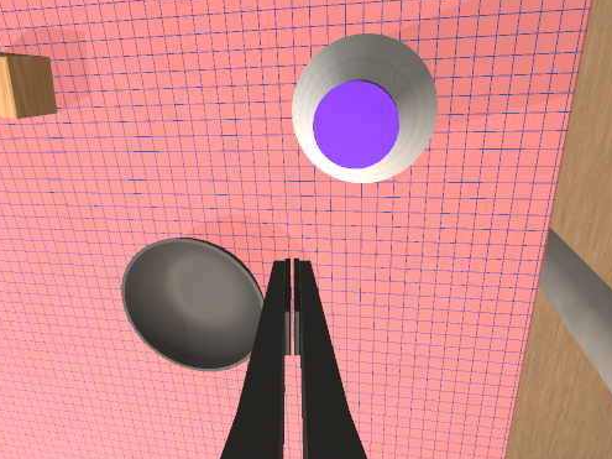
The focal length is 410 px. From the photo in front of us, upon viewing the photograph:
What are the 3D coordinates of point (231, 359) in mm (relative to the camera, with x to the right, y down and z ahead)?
(-62, 109, 346)

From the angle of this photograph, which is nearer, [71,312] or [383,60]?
[383,60]

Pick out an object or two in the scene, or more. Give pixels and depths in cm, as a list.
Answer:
- block [19,85]: 28.5 cm
- bowl [193,303]: 36.3 cm
- bottle [365,108]: 14.2 cm

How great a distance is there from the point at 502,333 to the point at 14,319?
1.508 ft

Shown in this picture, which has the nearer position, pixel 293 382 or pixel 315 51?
pixel 315 51

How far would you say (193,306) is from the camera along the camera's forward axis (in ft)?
1.195

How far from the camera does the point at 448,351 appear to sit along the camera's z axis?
33.9cm

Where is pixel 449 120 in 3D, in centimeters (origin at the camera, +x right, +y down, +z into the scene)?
(9.5, -7.2, 27.5)

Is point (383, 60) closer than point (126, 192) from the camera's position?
Yes

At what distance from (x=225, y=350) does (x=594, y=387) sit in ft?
4.140

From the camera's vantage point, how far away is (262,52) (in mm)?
281

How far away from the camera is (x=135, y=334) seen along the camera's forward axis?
1.294ft

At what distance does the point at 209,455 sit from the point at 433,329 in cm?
28.0

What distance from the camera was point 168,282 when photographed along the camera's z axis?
358 millimetres

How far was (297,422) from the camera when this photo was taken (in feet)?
1.304

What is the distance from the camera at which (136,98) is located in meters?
0.308

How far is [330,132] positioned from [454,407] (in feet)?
1.007

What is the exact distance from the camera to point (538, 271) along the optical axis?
30.1 cm
